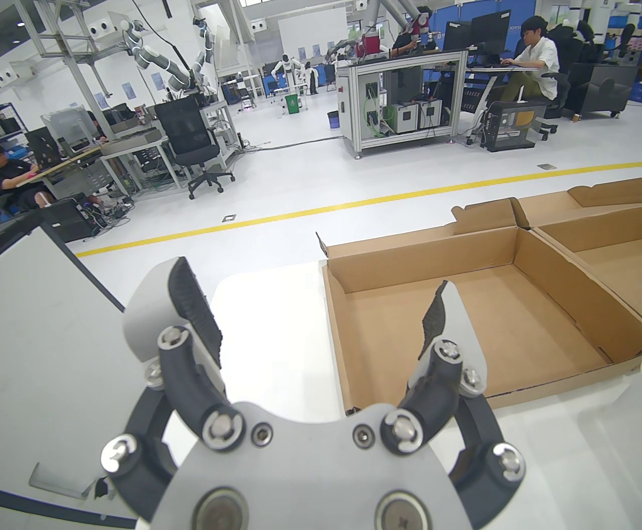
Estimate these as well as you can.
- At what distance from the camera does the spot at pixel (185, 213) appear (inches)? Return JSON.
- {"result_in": 104.4}
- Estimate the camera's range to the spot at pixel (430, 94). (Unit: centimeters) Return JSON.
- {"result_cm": 305.1}
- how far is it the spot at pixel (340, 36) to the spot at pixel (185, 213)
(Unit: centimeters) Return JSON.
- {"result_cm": 537.4}
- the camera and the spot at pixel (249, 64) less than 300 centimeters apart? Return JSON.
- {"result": false}
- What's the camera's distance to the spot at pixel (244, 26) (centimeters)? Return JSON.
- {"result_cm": 493.9}
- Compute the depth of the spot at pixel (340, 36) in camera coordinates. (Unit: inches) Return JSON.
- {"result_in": 194.2}
